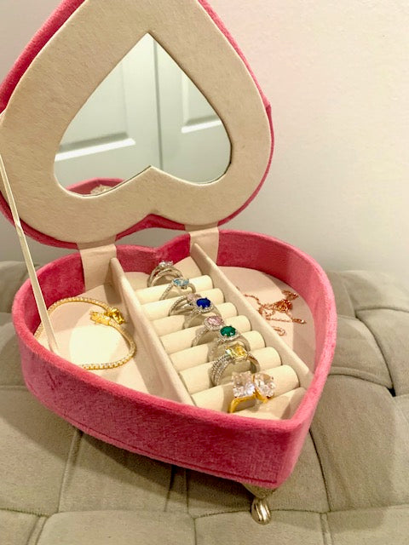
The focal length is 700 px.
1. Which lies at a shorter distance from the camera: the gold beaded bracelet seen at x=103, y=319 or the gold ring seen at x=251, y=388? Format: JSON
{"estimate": "gold ring"}
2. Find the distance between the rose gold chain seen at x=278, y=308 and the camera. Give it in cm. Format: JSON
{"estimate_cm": 43.4}
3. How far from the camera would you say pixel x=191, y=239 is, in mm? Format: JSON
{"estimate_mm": 453}
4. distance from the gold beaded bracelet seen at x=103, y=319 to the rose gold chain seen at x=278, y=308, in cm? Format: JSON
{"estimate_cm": 10.8}
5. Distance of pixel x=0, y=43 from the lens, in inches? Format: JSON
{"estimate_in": 17.0}
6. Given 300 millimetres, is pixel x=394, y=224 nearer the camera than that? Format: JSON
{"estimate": false}
